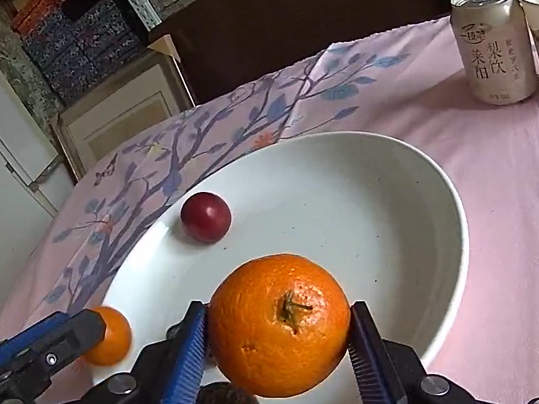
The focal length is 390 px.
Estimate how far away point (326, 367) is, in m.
0.105
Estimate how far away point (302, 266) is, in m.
0.115
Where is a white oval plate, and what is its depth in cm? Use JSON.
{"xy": [361, 204], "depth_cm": 26.2}
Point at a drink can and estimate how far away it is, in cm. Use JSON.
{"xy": [487, 17], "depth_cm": 22.8}
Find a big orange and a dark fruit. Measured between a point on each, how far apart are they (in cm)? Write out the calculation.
Big orange: at (277, 320), depth ≈ 10.3 cm
Dark fruit: at (204, 215), depth ≈ 29.2 cm
Offset in the image plane ≈ 6.3 cm
Depth offset = 29.2 − 10.3 = 18.9 cm
Straight-line distance = √(offset in the image plane² + depth offset²) = √(6.3² + 18.9²) = 19.9 cm
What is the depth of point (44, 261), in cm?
46.6
